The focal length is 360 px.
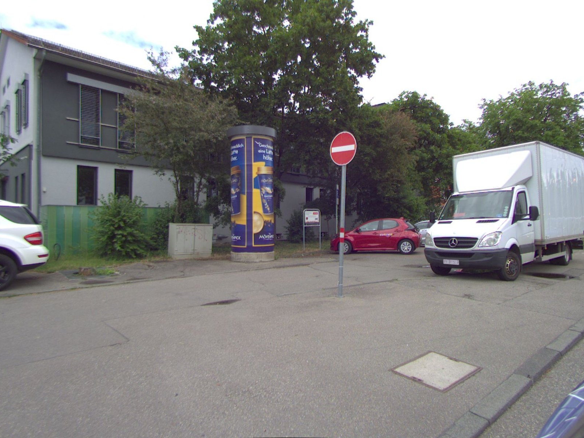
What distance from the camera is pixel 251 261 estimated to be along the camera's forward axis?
11.3m

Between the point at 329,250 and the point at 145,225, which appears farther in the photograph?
the point at 329,250

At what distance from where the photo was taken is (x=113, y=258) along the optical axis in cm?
1135

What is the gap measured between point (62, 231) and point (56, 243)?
160cm

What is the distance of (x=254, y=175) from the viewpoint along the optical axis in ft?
37.3

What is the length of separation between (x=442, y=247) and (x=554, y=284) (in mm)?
2341

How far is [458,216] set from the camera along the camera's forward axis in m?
9.16

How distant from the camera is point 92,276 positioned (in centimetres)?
886

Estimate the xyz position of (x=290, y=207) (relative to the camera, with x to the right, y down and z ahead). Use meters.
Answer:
(-0.08, -0.76, 24.04)

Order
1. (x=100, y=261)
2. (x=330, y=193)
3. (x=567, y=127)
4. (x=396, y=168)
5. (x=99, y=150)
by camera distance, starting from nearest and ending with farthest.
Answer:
(x=100, y=261)
(x=99, y=150)
(x=396, y=168)
(x=330, y=193)
(x=567, y=127)

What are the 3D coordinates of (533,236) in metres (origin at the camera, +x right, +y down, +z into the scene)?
(6.11, 0.43, 9.21)

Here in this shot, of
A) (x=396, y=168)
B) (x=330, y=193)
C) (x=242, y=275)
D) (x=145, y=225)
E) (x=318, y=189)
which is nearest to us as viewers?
(x=242, y=275)

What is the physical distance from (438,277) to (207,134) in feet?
27.0

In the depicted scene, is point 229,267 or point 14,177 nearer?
point 229,267

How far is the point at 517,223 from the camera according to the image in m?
8.60

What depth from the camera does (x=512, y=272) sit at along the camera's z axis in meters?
8.47

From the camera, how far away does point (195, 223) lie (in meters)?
12.8

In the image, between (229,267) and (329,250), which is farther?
(329,250)

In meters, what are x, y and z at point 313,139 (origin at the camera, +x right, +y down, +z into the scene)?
(0.90, -3.27, 15.40)

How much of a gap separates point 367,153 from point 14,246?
14591 millimetres

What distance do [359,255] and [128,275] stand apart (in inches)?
326

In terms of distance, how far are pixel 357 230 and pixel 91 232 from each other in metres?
10.0

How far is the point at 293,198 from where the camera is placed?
953 inches
